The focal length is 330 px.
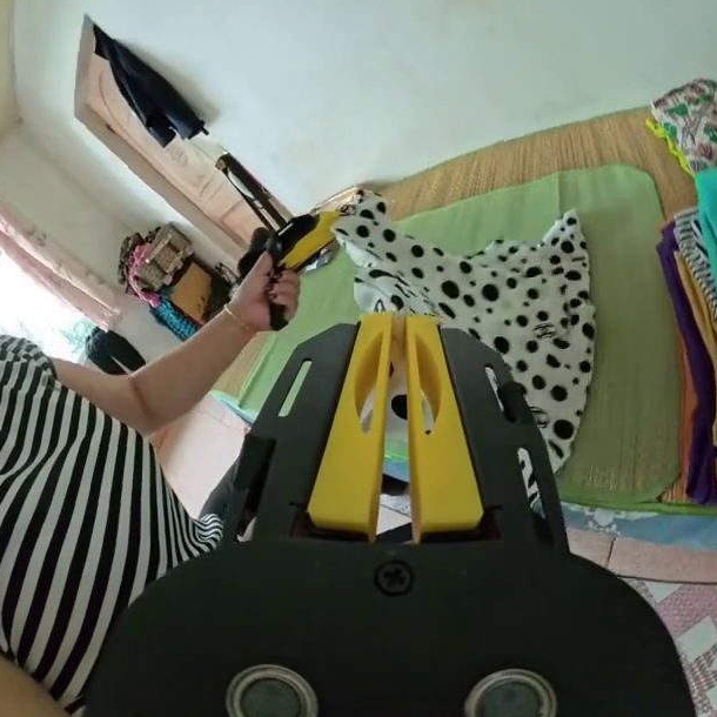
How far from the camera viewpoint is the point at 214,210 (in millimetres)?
2045

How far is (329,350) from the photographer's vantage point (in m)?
0.100

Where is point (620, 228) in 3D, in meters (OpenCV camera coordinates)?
(0.477, -0.230, 0.450)

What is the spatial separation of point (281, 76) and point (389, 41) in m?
0.439

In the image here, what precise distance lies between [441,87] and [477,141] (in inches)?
8.45

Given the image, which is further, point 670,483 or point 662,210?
point 662,210

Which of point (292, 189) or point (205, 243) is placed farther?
point (205, 243)

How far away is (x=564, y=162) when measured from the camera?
0.617 meters

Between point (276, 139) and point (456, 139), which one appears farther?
point (276, 139)

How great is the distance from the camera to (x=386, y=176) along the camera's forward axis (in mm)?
1161

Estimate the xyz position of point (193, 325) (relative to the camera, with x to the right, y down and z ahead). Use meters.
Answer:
(-1.435, -0.262, 2.677)

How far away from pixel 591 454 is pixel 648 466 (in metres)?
0.077

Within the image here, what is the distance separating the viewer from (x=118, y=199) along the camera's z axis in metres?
2.253

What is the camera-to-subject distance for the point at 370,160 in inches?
44.00

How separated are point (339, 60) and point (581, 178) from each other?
0.819 m

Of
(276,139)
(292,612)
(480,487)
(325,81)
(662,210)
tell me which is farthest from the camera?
(276,139)

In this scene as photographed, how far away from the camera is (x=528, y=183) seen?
672 millimetres

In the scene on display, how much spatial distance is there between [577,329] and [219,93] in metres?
1.529

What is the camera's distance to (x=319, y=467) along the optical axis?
7.2 cm

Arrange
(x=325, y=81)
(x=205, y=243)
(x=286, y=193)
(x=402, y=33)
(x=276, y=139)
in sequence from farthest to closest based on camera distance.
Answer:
(x=205, y=243) > (x=286, y=193) > (x=276, y=139) > (x=325, y=81) > (x=402, y=33)

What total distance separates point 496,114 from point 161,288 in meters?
2.537

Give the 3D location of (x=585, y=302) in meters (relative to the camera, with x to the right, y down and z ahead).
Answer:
(0.346, -0.080, 0.422)

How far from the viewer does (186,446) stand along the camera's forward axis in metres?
2.699
